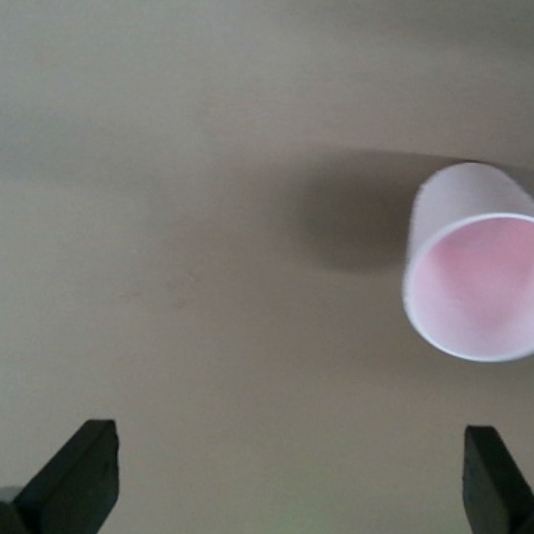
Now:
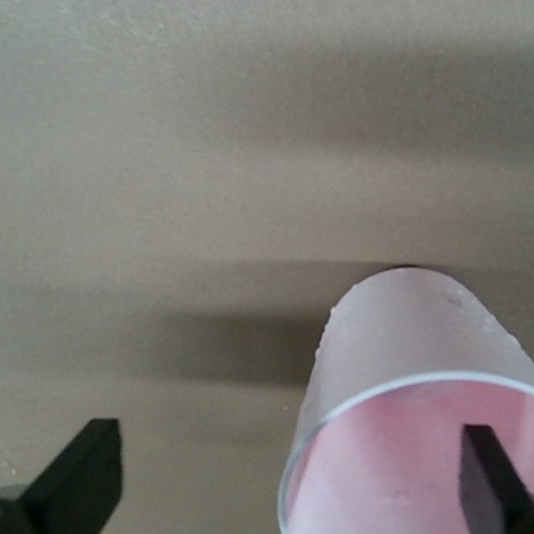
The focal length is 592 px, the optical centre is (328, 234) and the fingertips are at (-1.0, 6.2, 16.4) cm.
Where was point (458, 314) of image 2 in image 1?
[507, 190]
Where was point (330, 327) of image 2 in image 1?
[421, 195]
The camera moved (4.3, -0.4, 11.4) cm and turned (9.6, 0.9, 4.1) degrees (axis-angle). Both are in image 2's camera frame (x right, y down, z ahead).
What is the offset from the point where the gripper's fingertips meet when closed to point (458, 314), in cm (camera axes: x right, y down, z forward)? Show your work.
In image 1: (507, 190)
Lens distortion: small
With the camera's turn undone = (507, 190) rotated by (-9.6, -0.9, -4.1) degrees = (497, 277)
Shift in x = 497 − 458 = 39 px
Pixels from centre = 497 − 328 = 169 px
Depth = (focal length × move right − pixels from centre × move ahead) / shift = (592 × 4.3 − 169 × 11.4) / 39 = (2545.6 − 1926.6) / 39 = 619 / 39 = 15.9 cm
Right of the camera = (x − centre x) × depth / focal length = (458 − 328) × 15.9 / 592 = 3.5 cm
Down from the camera = (y − centre y) × depth / focal length = (314 − 234) × 15.9 / 592 = 2.1 cm
From the fingertips = (right, down, depth) − fingertips = (3.5, 2.1, 15.9) − (-1.0, 6.2, 16.4) = (4.5, -4.1, -0.5) cm
Would closing now pinch that exact spot? no
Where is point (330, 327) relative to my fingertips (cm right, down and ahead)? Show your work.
In image 1: (421, 195)
Lens distortion: small
With the camera's turn undone = (421, 195) rotated by (-9.6, -0.9, -4.1) degrees = (412, 288)
Shift in x = 412 − 330 = 82 px
Pixels from centre = 412 − 328 = 84 px
Depth = (focal length × move right − pixels from centre × move ahead) / shift = (592 × 4.3 − 84 × 11.4) / 82 = (2545.6 − 957.6) / 82 = 1588 / 82 = 19.4 cm
Right of the camera = (x − centre x) × depth / focal length = (330 − 328) × 19.4 / 592 = 0.1 cm
Down from the camera = (y − centre y) × depth / focal length = (327 − 234) × 19.4 / 592 = 3.0 cm
From the fingertips = (right, down, depth) − fingertips = (0.1, 3.0, 19.4) − (-1.0, 6.2, 16.4) = (1.1, -3.2, 3.0) cm
Would closing now pinch that exact spot? no
